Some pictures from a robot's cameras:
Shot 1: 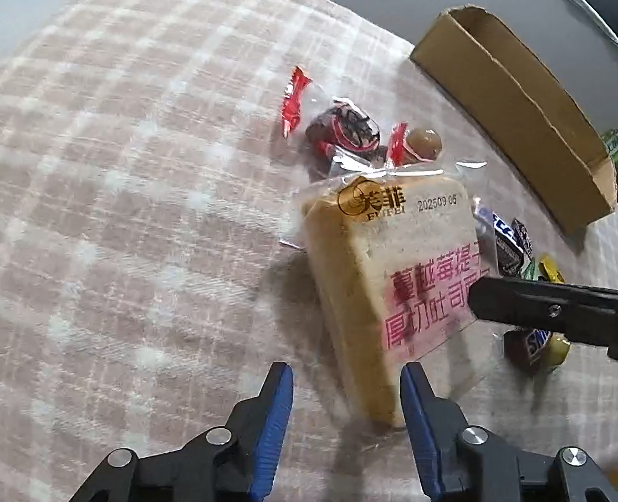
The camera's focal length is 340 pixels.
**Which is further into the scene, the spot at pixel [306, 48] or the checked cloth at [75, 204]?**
The spot at pixel [306, 48]

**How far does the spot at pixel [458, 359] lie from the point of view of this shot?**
14.4 cm

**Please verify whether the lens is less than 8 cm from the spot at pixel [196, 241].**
Nope

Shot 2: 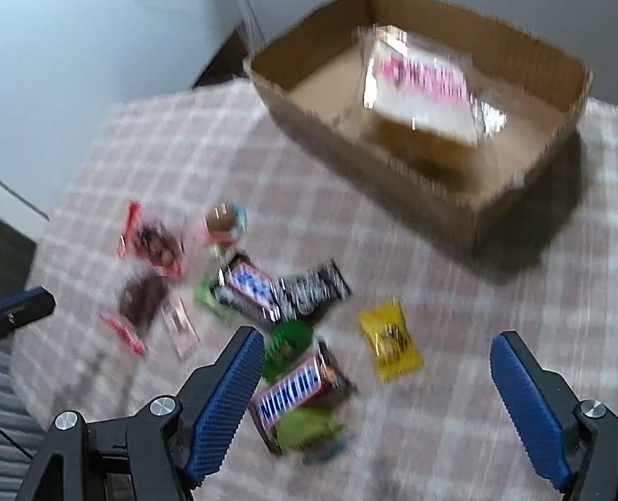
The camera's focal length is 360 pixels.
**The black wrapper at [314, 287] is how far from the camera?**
23.9 cm

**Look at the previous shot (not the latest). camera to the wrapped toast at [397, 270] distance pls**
12.4 cm

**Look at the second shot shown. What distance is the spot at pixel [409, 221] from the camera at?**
24.9 cm

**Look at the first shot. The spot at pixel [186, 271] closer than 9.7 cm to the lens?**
Nope

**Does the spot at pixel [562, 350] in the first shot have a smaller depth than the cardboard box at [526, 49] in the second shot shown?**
Yep

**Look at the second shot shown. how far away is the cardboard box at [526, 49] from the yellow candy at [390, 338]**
24.8 cm

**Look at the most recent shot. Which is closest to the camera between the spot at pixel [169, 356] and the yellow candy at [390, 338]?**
The yellow candy at [390, 338]

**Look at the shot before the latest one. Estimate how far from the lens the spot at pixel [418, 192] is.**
12.8 cm

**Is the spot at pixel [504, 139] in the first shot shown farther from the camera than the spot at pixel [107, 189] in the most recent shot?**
Nope

